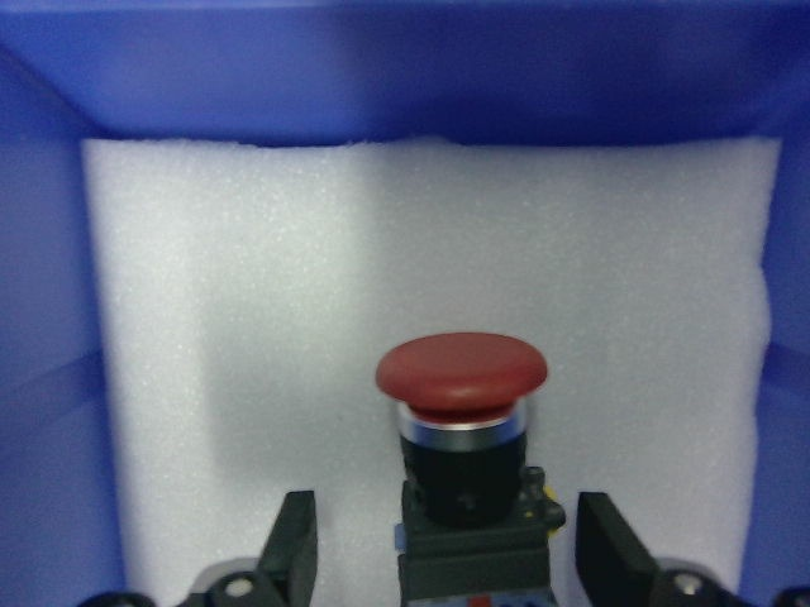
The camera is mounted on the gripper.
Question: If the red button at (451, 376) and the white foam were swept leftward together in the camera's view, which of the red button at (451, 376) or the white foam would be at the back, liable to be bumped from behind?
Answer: the red button

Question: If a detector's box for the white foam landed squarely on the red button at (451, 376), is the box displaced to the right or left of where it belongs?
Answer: right

